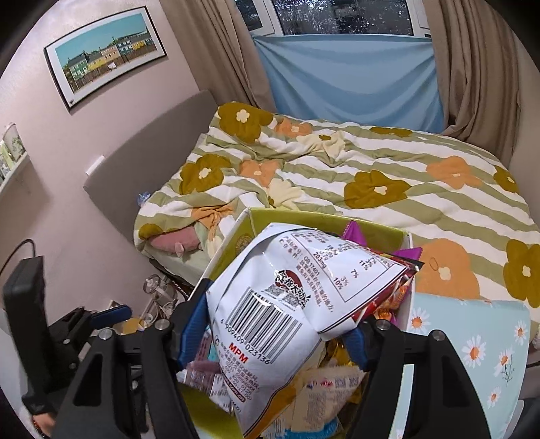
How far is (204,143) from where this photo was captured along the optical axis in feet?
3.512

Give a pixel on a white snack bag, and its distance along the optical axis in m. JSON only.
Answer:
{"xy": [287, 287], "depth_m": 0.085}

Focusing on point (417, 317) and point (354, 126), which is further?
point (354, 126)

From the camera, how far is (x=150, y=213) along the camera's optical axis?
0.798 m

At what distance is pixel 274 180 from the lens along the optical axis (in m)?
0.846

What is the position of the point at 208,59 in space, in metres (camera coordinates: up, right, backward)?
(1.176, -0.428, -1.014)

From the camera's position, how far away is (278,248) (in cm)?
9.4

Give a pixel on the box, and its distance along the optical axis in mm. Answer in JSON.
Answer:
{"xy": [243, 236], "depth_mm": 331}

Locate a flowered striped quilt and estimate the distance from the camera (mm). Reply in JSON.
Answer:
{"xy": [338, 176], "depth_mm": 780}

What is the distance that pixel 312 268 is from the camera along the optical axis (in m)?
0.084

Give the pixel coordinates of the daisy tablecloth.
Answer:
(473,344)

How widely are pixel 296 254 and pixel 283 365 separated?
48 millimetres

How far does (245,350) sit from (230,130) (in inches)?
44.05

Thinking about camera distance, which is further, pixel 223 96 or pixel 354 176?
pixel 223 96

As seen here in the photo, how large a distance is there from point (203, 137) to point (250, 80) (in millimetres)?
523

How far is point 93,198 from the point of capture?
0.747 meters

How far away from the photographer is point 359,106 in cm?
112.5

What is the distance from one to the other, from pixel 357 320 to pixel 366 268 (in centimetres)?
2.2

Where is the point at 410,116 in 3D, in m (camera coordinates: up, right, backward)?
(0.760, 0.939, -0.993)

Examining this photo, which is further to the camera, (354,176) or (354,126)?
(354,126)

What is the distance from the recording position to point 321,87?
1129 mm
